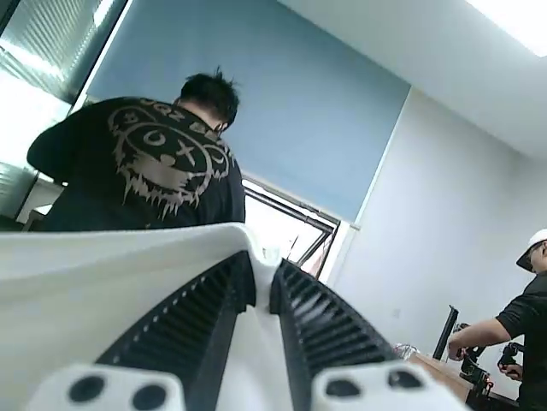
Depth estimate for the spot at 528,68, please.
It's about 2.2 meters away.
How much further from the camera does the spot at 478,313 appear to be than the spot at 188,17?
Around 0.9 meters deeper.
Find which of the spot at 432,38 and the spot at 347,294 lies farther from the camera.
I think the spot at 347,294.
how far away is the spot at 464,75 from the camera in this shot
Its depth is about 2.5 meters.
